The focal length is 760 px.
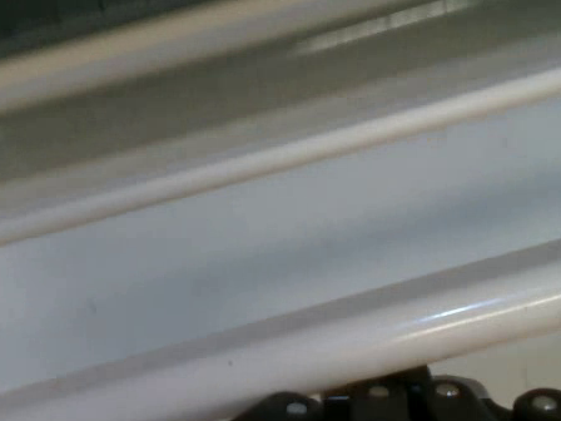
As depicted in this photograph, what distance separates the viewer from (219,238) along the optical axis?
0.377 m

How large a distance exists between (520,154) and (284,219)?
0.400 feet

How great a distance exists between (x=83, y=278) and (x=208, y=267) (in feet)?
0.206

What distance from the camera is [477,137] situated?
0.396 meters

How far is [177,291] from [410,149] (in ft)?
0.459

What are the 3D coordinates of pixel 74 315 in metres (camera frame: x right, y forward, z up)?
(-0.099, 0.361, -0.051)

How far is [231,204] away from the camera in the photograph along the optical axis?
38.7 centimetres

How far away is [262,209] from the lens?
384 mm

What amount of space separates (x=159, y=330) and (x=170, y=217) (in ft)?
0.207

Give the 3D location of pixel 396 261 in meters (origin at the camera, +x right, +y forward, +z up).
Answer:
(0.055, 0.359, -0.024)

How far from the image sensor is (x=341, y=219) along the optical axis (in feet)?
1.234

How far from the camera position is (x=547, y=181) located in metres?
0.377

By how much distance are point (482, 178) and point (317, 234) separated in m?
0.087

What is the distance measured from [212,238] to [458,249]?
0.390 ft

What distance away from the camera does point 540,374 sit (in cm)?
33.0

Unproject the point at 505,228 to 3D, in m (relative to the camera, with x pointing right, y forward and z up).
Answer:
(0.106, 0.364, -0.009)

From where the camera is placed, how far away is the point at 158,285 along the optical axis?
1.200ft

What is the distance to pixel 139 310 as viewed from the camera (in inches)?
14.13
